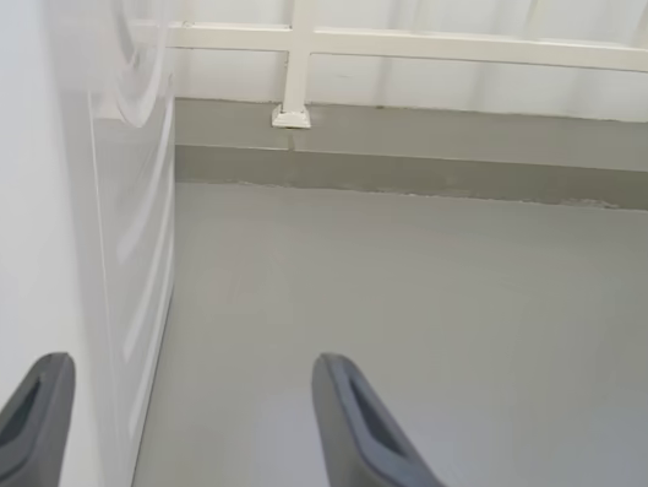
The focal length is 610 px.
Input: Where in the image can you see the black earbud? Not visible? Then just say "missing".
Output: missing
Input: Is a white railing in the frame?
Output: Yes.
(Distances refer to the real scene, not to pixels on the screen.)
Input: Length of the straight line joining the point at <586, 297> and the point at <121, 277>?
Output: 0.705 m.
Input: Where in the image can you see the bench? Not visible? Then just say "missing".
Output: missing
